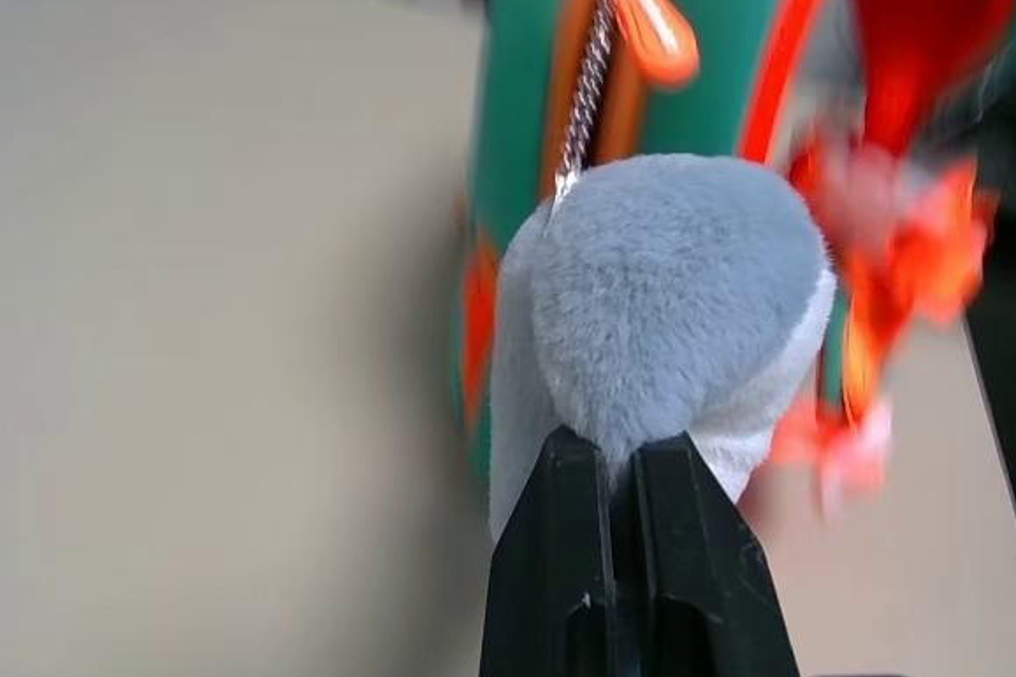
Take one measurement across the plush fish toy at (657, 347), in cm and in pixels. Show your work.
True size ≈ 6.0 cm
Opposite edges: (495, 345), (817, 350)
Apparent size = sqrt((817 - 495)^2 + (350 - 345)^2) = 322 px
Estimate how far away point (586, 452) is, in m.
0.110
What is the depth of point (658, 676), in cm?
8.4
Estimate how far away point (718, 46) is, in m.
0.168
